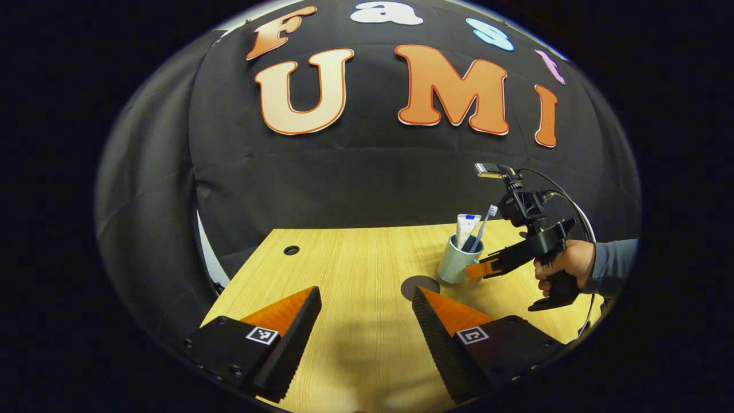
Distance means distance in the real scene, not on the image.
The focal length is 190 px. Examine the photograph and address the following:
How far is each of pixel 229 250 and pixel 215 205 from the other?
0.838 ft

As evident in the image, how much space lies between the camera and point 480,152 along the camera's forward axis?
1.646 ft

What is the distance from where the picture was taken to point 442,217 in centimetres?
66.2

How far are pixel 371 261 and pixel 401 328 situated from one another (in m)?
0.257

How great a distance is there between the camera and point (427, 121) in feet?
1.494

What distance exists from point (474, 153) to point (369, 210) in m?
0.431

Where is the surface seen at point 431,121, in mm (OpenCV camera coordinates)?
(191, -293, 455)

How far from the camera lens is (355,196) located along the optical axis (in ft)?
2.008

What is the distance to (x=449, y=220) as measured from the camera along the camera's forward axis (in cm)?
67.2

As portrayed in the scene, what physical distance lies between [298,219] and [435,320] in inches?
25.69

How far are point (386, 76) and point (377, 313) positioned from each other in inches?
27.26

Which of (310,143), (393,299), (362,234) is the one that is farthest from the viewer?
(362,234)

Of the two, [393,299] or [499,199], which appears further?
[499,199]

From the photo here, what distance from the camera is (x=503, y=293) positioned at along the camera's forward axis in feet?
1.088

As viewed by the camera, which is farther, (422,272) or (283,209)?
(283,209)

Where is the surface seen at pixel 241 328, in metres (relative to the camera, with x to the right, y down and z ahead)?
(-0.066, 0.072, 0.060)

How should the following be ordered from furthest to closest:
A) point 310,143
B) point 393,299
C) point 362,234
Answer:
point 362,234 > point 310,143 > point 393,299

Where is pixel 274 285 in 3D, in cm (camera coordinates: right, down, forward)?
(-26.1, 24.5, 43.4)

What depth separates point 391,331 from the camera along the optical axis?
0.309 meters

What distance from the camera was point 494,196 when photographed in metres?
0.600

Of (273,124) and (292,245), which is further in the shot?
(292,245)

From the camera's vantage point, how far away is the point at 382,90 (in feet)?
1.342

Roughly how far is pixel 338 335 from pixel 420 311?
29.6 cm
